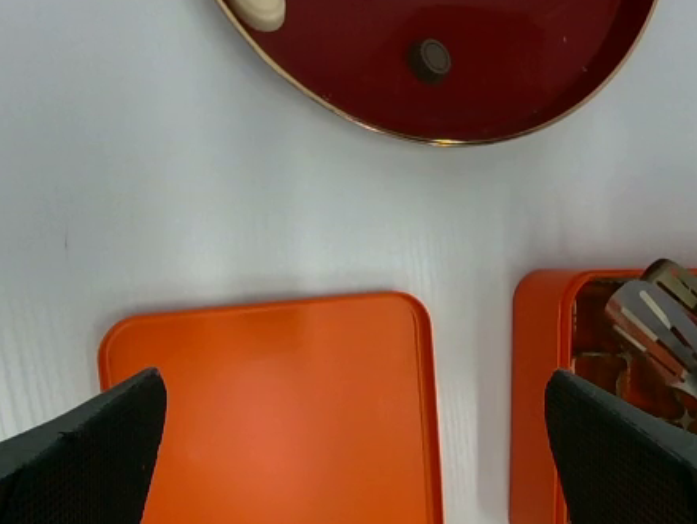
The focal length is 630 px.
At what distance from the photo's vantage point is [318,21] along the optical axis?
1.168 feet

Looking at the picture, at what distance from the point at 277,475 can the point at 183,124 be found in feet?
0.66

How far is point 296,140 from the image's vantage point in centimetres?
35.7

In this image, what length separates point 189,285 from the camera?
342 millimetres

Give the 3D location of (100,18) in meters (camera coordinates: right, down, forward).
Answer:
(-0.127, -0.124, 0.331)

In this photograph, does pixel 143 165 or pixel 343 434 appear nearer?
pixel 143 165

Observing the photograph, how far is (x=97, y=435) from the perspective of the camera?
11.1 centimetres

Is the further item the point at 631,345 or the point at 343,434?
the point at 343,434

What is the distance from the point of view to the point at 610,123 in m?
0.41

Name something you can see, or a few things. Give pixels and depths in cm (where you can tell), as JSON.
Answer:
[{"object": "box", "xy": [535, 402]}, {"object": "flat orange lid", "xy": [272, 450], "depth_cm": 35.2}]

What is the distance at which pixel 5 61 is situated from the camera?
320mm

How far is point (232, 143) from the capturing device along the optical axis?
1.142 feet

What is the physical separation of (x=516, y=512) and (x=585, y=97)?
26.0cm

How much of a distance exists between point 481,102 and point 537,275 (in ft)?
0.36

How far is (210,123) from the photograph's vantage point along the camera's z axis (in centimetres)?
34.5

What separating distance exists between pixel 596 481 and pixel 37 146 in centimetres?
30.9

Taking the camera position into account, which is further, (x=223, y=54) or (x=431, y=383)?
(x=431, y=383)

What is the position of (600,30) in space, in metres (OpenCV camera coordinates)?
(0.161, -0.147, 0.401)
